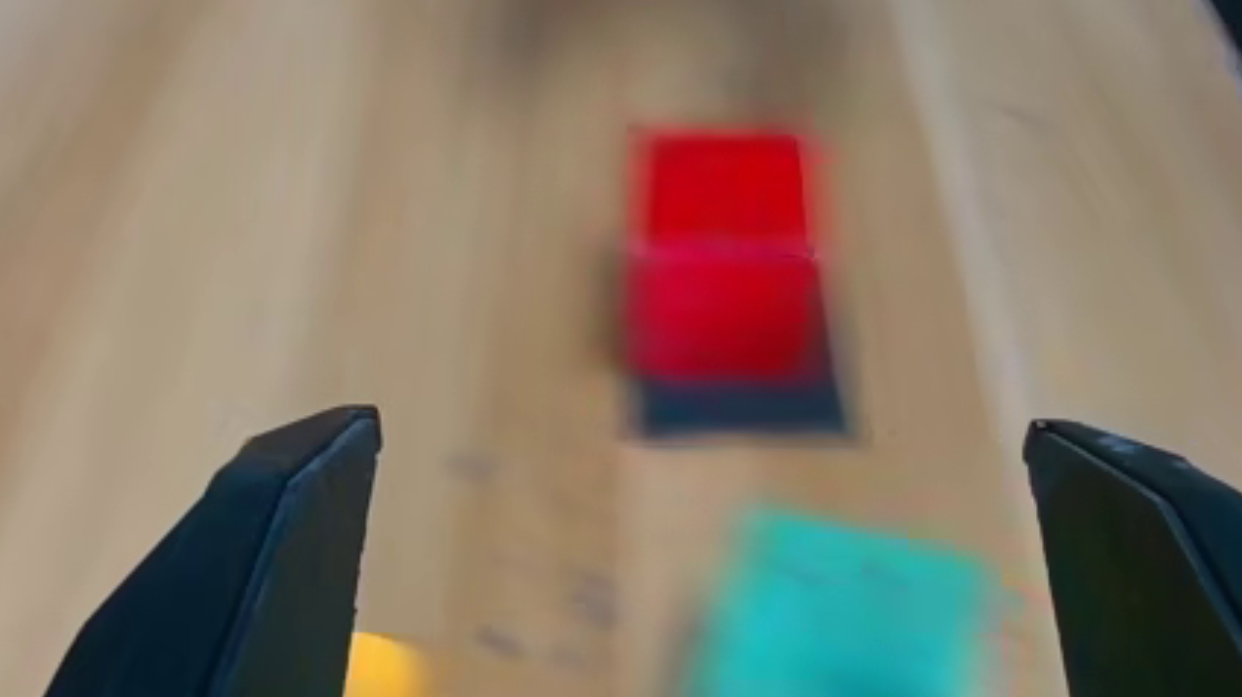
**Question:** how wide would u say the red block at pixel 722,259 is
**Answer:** 39 mm

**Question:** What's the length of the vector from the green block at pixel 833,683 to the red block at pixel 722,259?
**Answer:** 99 mm

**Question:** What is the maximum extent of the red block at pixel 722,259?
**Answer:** 57 mm

